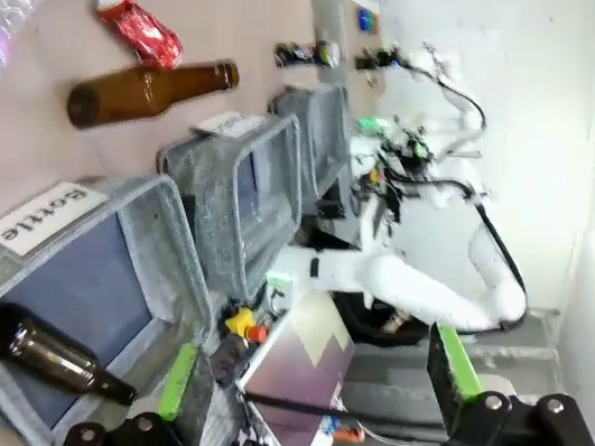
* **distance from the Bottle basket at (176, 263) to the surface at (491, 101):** 337.6 cm.
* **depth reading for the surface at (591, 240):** 288.7 cm.
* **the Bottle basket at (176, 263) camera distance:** 49.2 cm.
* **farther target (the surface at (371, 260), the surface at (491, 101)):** The surface at (491, 101).
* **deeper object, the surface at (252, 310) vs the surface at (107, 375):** The surface at (252, 310).
